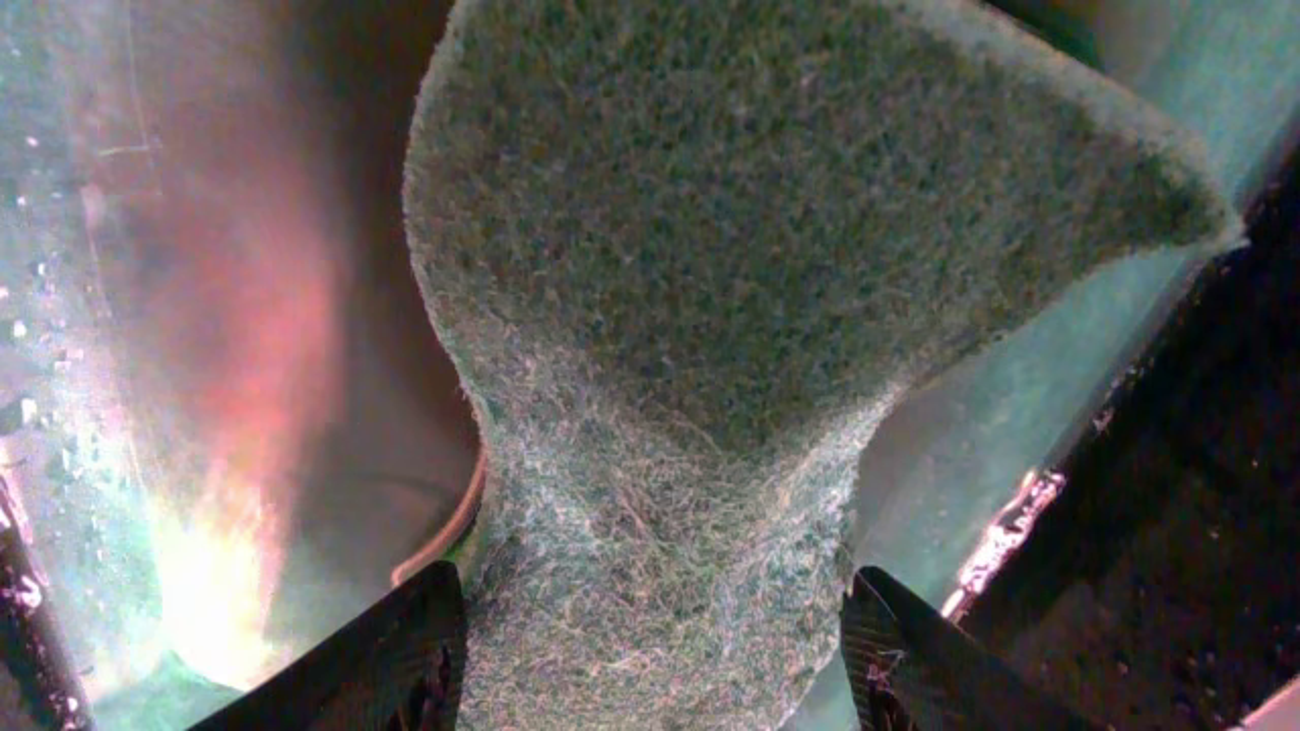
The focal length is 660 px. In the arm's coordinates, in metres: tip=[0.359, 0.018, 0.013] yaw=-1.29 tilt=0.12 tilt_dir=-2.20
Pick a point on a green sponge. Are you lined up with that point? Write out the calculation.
Green sponge: at (756, 200)
Going straight down, the gripper lands at: (641, 598)
Error right in the image ≈ 0.012 m
Error up in the image ≈ 0.058 m
Image right, in the arm's axes = (cos(yaw), sin(yaw)) = (cos(-1.29), sin(-1.29)) = (0.277, -0.961)
Image up, in the arm's axes = (-sin(yaw), cos(yaw)) = (0.961, 0.277)
Move = error right × image right + error up × image up = 0.012 × (0.277, -0.961) + 0.058 × (0.961, 0.277) = (0.059, 0.005) m
Target = tip + move = (0.359, 0.018) + (0.059, 0.005) = (0.418, 0.023) m
Distance to move = √(0.059² + 0.005²) = 0.059 m
Lined up (within 0.02 m)? 0.059 ≥ 0.02, so no
